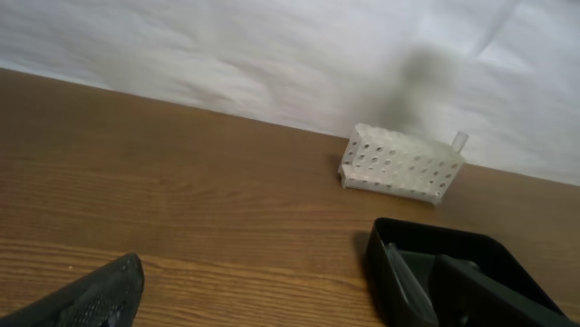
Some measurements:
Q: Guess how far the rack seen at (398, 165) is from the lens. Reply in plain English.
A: It's roughly 485 millimeters from the lens.
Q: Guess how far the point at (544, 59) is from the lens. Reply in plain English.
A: It's roughly 595 millimeters from the lens.
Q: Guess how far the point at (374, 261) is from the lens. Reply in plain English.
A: It's roughly 336 millimeters from the lens.
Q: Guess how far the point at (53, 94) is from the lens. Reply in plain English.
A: It's roughly 512 millimeters from the lens.
